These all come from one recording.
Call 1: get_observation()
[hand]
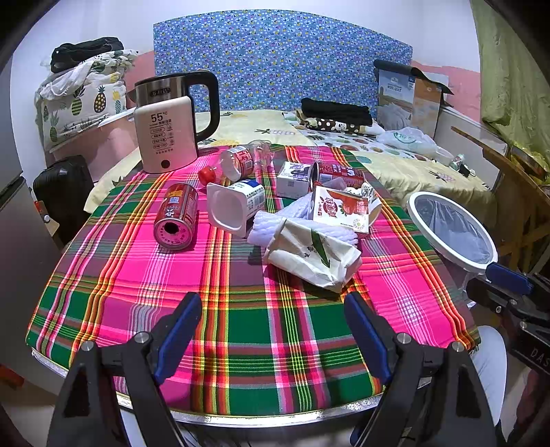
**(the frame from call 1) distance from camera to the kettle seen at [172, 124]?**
14.0 inches

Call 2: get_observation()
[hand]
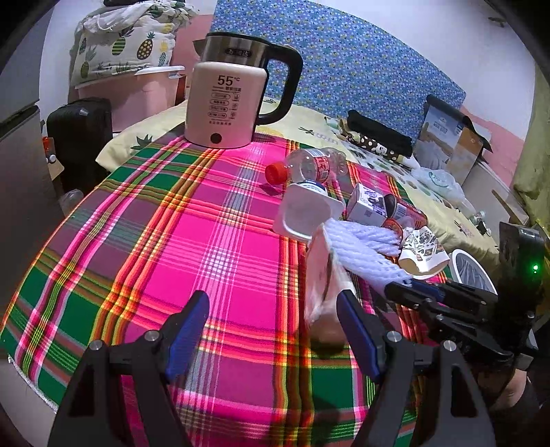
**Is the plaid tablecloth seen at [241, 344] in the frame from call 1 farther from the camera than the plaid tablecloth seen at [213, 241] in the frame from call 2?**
no

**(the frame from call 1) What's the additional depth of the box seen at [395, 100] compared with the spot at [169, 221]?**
31.8 inches

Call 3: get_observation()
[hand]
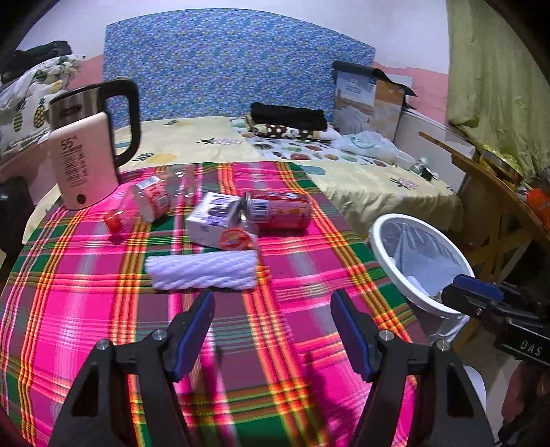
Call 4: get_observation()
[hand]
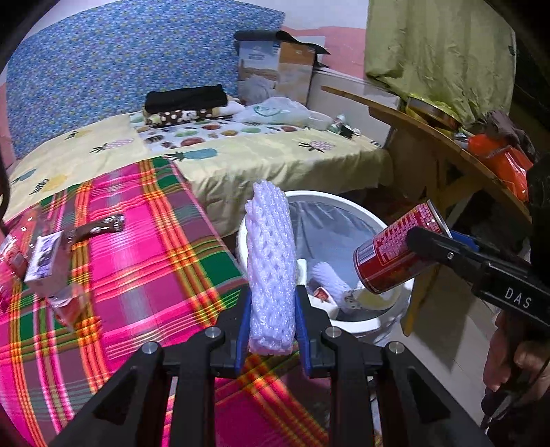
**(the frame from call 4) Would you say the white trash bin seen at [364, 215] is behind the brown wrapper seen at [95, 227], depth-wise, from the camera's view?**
yes

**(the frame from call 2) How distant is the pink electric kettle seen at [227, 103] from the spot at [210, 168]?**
4.8 inches

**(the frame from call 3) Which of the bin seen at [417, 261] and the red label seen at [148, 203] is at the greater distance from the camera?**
the bin

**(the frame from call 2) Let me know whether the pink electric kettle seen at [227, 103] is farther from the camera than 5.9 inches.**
yes

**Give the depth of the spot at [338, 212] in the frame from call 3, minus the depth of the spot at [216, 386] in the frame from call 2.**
9.5 inches

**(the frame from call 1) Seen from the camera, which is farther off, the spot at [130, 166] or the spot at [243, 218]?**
the spot at [130, 166]

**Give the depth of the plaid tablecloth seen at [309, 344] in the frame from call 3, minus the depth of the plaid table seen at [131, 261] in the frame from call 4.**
-1.0 inches

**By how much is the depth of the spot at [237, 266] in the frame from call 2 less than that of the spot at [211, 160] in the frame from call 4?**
14.9 inches

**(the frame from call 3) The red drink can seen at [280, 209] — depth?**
10.2 inches

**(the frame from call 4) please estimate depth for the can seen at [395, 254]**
5.9 inches

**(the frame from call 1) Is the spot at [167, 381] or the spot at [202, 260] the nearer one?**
the spot at [167, 381]

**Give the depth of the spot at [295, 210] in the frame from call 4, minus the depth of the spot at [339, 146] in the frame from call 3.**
-26.2 inches

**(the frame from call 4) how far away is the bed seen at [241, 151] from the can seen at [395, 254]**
23.6 inches

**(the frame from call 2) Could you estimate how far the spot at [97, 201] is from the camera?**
7.4 inches

